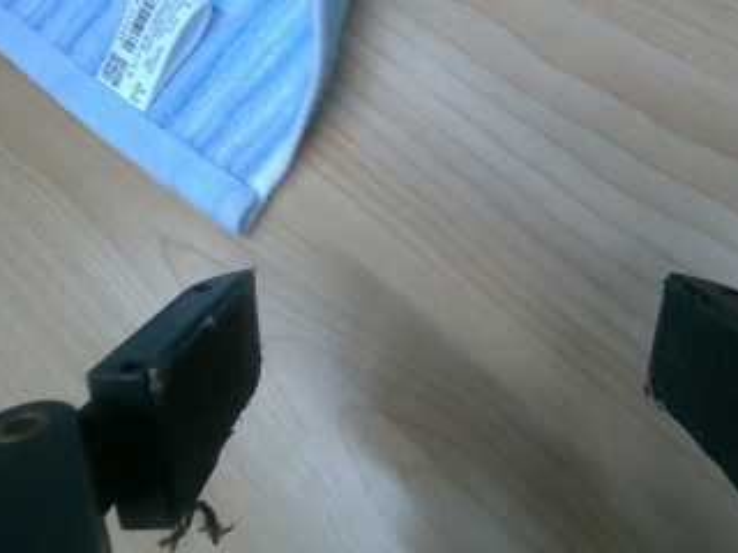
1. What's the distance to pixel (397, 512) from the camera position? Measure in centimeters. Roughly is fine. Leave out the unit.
12
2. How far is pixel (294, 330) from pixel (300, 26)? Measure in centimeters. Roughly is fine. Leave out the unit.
10
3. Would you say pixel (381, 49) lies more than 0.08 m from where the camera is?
Yes
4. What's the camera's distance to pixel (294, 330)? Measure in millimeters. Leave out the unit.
141
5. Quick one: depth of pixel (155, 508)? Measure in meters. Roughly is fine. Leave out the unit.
0.07
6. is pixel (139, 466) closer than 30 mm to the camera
No
